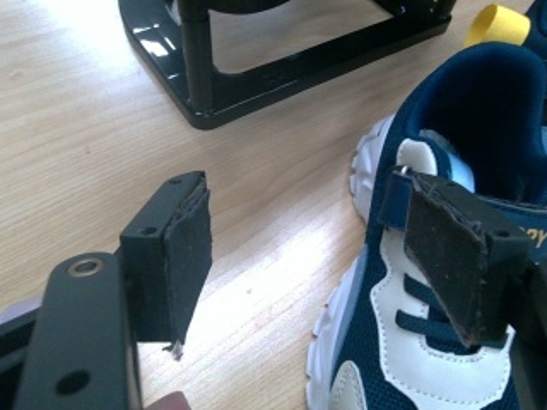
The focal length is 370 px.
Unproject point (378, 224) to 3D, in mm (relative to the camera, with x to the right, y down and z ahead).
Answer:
(47, 9, 164)

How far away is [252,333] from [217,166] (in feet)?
0.36

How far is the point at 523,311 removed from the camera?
0.07 metres

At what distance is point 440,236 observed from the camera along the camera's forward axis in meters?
0.09

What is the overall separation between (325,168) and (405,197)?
121mm

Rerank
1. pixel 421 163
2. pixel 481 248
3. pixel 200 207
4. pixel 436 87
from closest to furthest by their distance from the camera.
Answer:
pixel 481 248 < pixel 200 207 < pixel 421 163 < pixel 436 87

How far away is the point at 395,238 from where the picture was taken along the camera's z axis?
15.1cm

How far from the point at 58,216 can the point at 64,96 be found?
0.10 metres

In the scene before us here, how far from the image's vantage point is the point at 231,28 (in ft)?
1.04

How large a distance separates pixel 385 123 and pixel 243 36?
0.16 meters

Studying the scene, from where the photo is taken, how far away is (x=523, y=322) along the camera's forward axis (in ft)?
0.23

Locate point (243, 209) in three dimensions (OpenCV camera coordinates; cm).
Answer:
(-1.8, 0.3, 22.9)

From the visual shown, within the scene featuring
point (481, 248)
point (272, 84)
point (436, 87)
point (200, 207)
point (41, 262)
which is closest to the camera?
point (481, 248)

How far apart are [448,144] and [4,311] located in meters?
0.25

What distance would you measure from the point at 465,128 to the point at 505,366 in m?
0.12

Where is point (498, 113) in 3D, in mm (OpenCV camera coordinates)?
(111, -45, 179)

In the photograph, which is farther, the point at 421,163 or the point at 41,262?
the point at 41,262

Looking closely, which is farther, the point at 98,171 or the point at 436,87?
the point at 98,171

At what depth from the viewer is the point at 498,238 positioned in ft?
0.23

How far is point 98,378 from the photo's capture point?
5.0cm

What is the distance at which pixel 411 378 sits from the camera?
138mm

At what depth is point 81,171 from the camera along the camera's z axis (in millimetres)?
233

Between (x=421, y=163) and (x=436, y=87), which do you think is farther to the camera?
(x=436, y=87)
